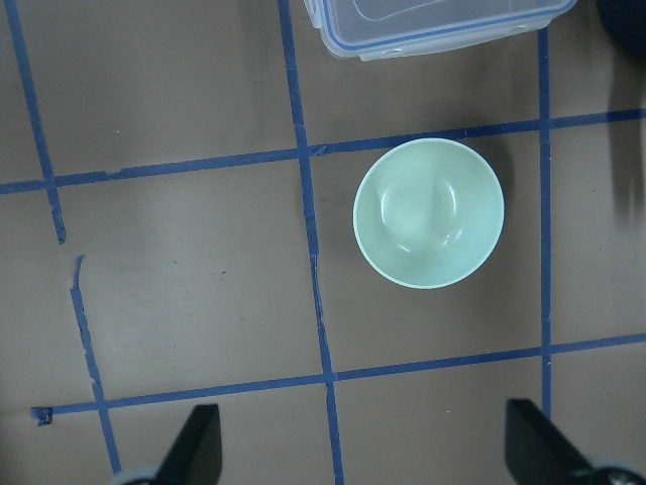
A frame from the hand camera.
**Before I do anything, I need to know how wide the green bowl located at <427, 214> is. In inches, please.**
about 5.3 in

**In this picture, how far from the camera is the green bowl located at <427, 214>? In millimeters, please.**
about 468 mm

